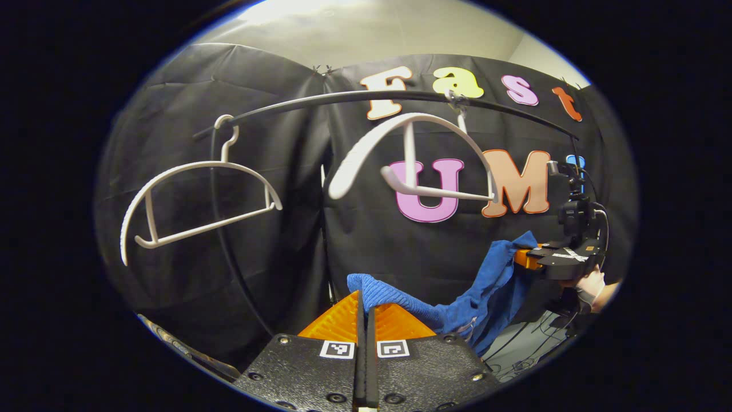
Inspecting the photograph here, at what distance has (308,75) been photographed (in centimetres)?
73.7

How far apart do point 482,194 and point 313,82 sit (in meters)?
1.087

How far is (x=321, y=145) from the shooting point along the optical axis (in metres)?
0.856

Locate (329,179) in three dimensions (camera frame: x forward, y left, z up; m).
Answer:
(0.906, 0.189, 0.165)

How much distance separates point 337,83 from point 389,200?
835mm

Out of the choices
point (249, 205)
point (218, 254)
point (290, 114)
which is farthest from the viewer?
point (290, 114)

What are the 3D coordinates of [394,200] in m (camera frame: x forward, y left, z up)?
(0.792, -0.120, 0.037)

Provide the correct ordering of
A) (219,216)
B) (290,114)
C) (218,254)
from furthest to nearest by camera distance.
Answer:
(290,114) > (218,254) > (219,216)

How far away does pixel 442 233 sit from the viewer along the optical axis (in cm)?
71.8

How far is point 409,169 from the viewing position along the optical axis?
142 mm

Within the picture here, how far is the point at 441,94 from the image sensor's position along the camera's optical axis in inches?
7.74

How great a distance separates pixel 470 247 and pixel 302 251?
2.407 ft

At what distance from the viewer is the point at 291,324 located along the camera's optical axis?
2.212 feet

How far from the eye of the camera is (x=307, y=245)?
2.626 feet

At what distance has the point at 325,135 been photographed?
2.905 feet

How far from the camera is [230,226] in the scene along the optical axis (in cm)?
43.8

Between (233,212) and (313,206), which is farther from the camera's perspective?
(313,206)

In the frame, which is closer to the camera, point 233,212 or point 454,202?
point 233,212

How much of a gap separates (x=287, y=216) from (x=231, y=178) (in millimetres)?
291

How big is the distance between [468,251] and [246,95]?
1128mm

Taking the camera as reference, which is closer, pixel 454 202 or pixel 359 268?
pixel 454 202

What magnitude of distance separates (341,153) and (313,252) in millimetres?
575

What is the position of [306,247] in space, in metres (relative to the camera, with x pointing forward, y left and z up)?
(0.793, 0.279, -0.207)
